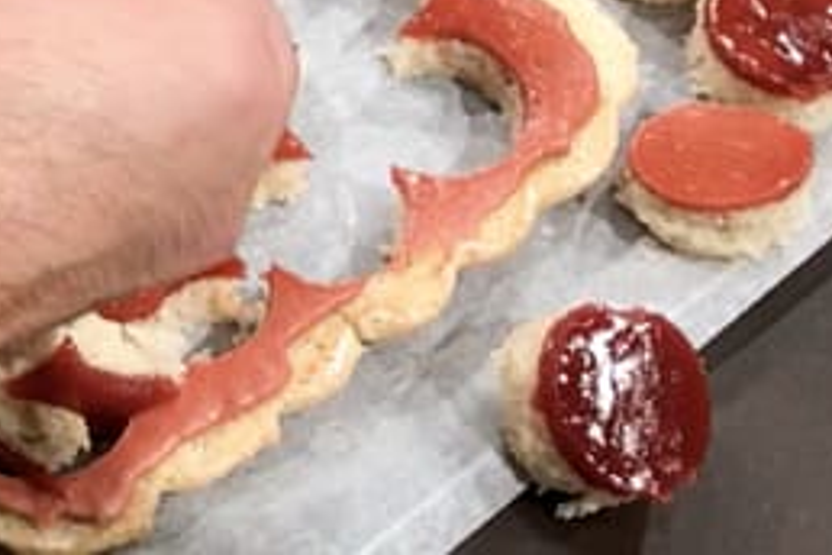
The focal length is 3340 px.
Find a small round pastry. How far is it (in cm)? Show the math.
Pixel: (604, 404)
Opposite edges: (501, 350), (701, 459)
Span in the image = sqrt((701 - 501)^2 + (459 - 350)^2) = 228 px
Actual span ≈ 4.2 cm
Distance = focal length * actual span / span in the image = 3340 * 4.2 / 228 = 61.5 cm
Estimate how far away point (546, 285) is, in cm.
65.4
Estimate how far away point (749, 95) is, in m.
0.673
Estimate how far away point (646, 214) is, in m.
0.658
